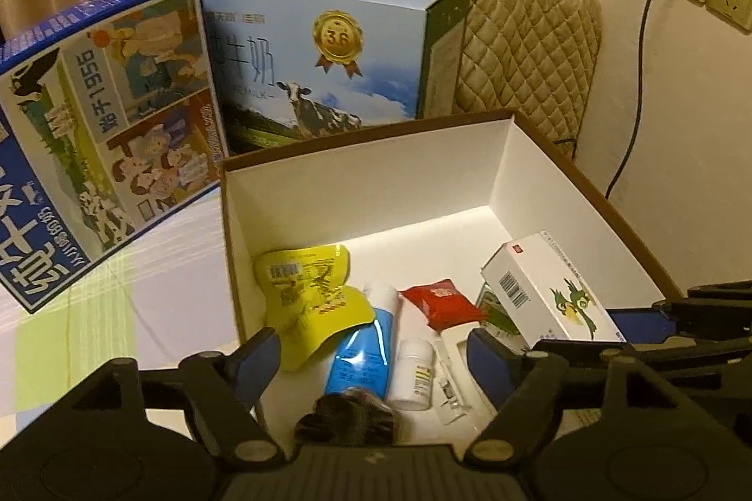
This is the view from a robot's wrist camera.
Before I pick it up, is the small white bottle wider than 2 inches?
A) No
B) Yes
A
Need to know the nearer one: the blue tube or the open storage box.
A) the open storage box
B) the blue tube
B
How far does the camera sit from the red packet?
A) 28.1 inches
B) 11.7 inches
C) 7.6 inches
D) 18.2 inches
B
Give the depth of the yellow pouch relative to the camera.
A) 11.8 inches
B) 7.5 inches
A
